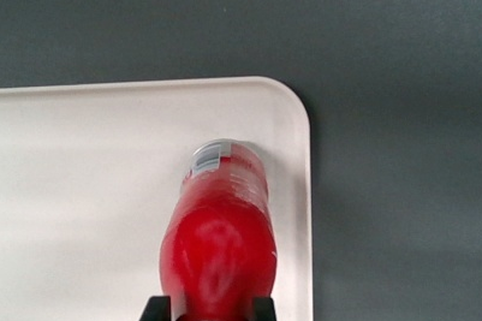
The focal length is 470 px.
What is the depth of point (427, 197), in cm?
30.4
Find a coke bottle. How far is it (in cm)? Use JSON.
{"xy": [218, 249], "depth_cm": 17.1}
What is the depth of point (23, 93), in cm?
31.7
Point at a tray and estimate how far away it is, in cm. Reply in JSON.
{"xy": [12, 224], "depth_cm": 32.9}
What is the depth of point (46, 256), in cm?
32.9
